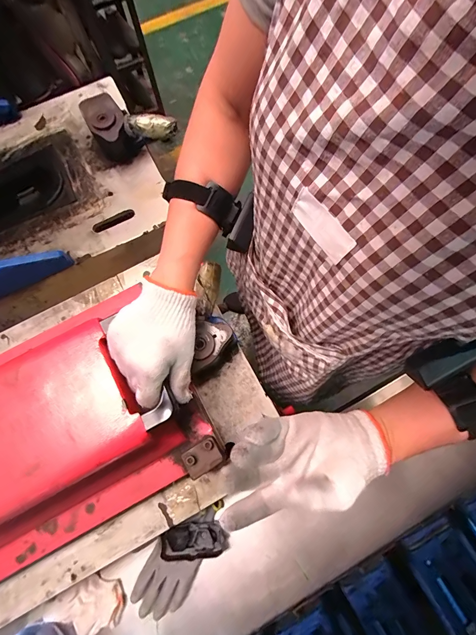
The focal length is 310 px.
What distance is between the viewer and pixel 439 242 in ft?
0.60

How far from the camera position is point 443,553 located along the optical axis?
58.0 centimetres

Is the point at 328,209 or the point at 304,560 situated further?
the point at 304,560

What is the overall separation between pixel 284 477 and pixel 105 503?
25.3 cm

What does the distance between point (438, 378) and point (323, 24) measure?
0.31 m

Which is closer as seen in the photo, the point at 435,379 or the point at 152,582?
the point at 435,379

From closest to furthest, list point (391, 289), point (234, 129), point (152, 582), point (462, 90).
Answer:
1. point (462, 90)
2. point (391, 289)
3. point (234, 129)
4. point (152, 582)

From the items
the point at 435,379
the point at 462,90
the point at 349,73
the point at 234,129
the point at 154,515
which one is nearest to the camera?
the point at 462,90

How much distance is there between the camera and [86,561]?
1.443 feet

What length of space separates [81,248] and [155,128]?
0.26 meters

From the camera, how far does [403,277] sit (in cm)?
20.6

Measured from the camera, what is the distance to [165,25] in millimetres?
2026

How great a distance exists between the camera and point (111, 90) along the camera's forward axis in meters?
0.69

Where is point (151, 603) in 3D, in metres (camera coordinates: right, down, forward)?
(-0.148, 0.491, 0.535)

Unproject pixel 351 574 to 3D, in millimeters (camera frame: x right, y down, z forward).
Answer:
(211, 479, 581)

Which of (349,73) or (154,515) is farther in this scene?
(154,515)

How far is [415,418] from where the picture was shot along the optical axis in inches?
12.64

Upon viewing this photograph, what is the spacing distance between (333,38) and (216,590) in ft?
2.45

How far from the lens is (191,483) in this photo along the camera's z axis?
1.505ft

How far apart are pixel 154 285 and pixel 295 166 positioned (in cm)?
20.0

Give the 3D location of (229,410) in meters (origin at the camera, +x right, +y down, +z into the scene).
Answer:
(-0.013, 0.144, 0.480)

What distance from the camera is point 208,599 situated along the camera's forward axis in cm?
54.5

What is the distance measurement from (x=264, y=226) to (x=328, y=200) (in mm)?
103
